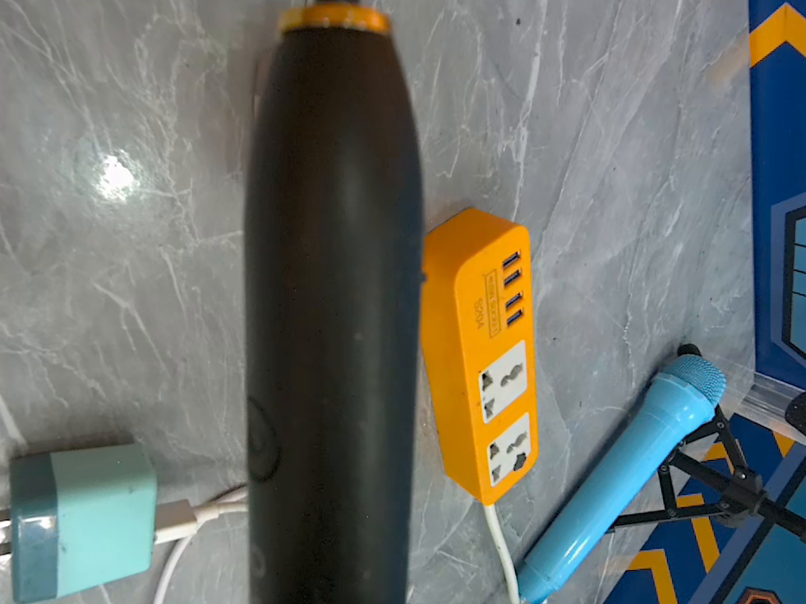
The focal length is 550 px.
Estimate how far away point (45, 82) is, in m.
0.16
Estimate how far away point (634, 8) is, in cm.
29.2
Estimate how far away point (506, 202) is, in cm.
28.7
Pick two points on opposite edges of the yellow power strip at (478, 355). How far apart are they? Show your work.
Physical span ≈ 15.9 cm
Edge pixels: (473, 208), (483, 502)
Span in pixels = √((483 - 473)² + (502 - 208)²) = 294 px
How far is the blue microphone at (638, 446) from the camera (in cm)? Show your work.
Physical span ≈ 22.8 cm
Edge pixels: (517, 583), (711, 364)
Span in pixels = √((711 - 517)² + (583 - 364)²) = 293 px
Depth = focal length · physical span / span in pixels = 550 · 22.8 / 293 = 42.8 cm
